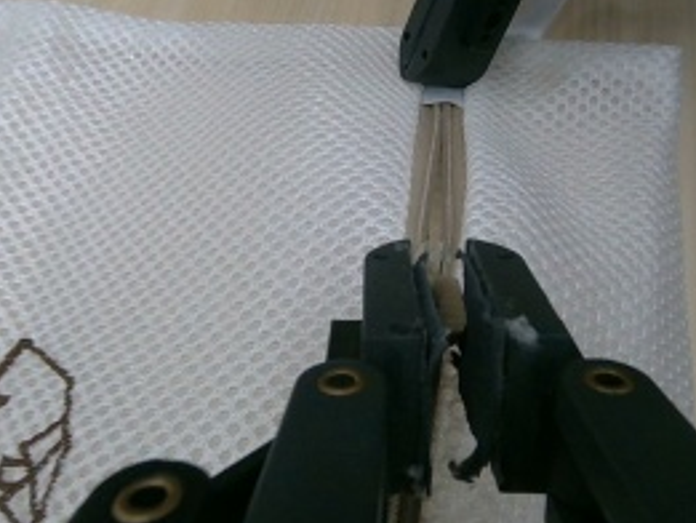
Guess how far the spot at (x=673, y=436) is from the lens. Report lengths in m. Round it.
0.06 m.
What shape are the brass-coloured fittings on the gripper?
Round rings.
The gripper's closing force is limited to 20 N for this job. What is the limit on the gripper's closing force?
The closing force is limited to 20 N.
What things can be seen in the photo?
A black gripper, a white mesh cloth or bag with a brown design, a zip-like strip, another black part at the top, and a pale wood-like surface.
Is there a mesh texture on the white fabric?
Yes, it is mesh.
